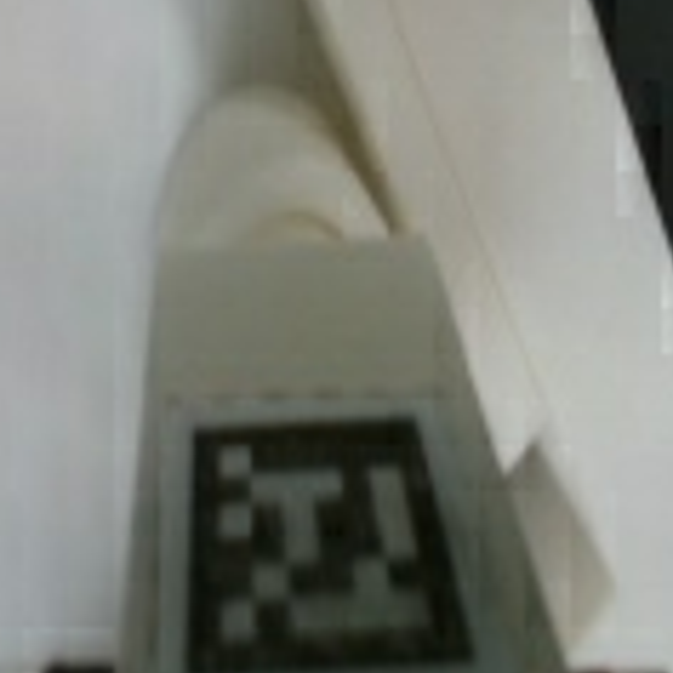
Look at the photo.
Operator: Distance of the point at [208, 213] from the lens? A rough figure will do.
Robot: Somewhere near 12 cm.
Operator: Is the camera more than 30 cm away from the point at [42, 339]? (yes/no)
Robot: No.
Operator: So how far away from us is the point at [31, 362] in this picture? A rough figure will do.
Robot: The point at [31, 362] sits about 13 cm away.
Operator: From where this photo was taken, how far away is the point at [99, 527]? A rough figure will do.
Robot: The depth is 14 cm.
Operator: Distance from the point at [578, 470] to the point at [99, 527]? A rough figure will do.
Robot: That's roughly 7 cm.
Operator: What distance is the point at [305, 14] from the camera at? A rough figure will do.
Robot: Estimated at 13 cm.
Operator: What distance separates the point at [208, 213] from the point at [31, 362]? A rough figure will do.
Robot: Just about 3 cm.
